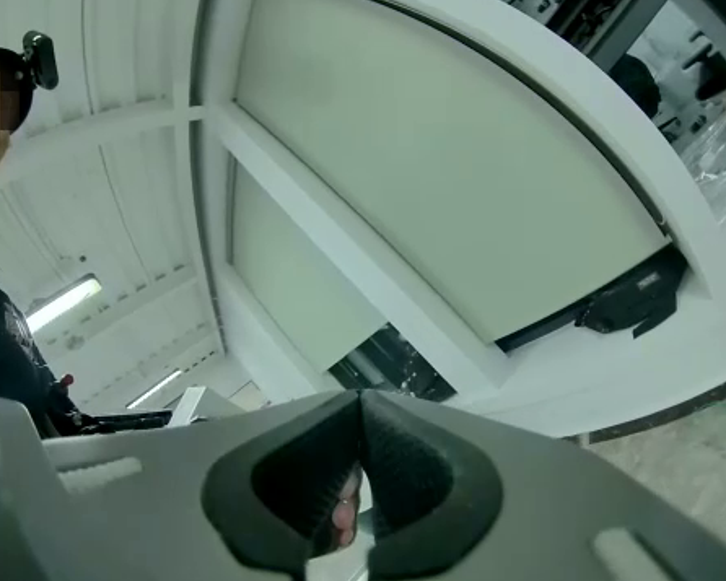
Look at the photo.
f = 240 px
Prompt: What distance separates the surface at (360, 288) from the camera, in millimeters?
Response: 1044

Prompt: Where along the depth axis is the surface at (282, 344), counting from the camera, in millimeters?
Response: 2270

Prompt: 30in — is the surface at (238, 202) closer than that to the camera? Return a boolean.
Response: false

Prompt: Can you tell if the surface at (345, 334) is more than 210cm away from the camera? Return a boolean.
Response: false

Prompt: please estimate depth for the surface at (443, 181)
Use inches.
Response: 27.4

